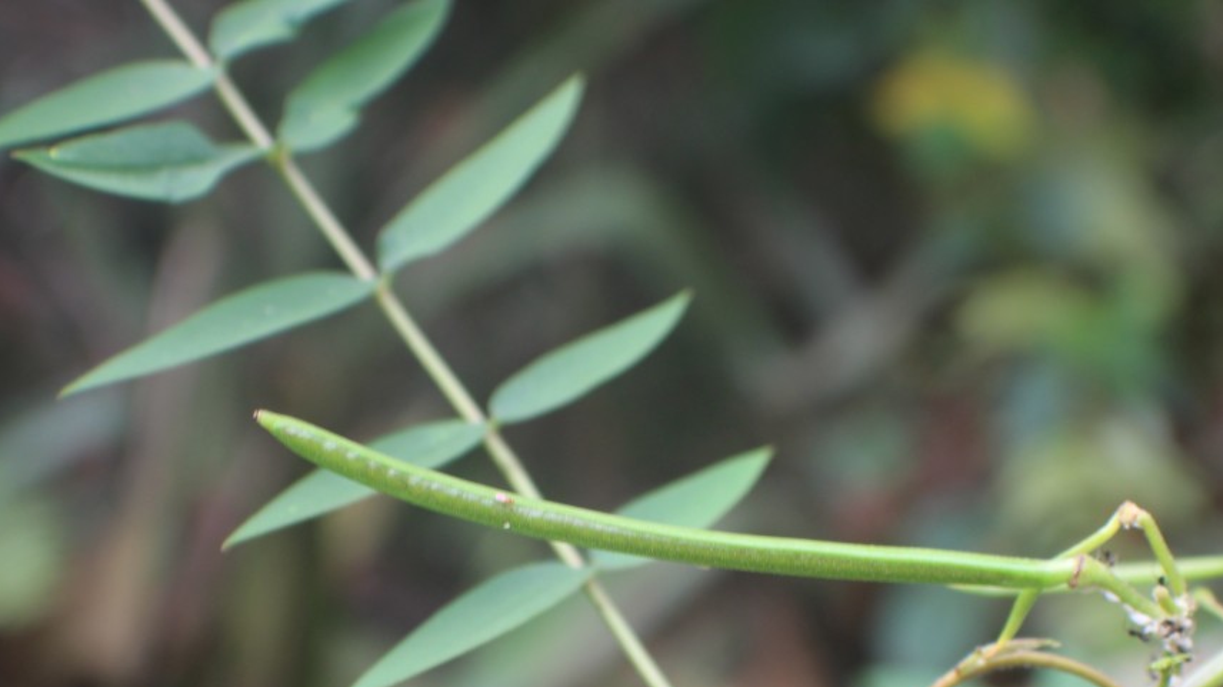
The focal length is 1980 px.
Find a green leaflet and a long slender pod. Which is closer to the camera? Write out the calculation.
Green leaflet: pixel (232, 326), depth ≈ 23.4 cm
Long slender pod: pixel (667, 534), depth ≈ 17.3 cm
Comparison: 17.3 < 23.4
Answer: long slender pod
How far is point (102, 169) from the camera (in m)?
0.232
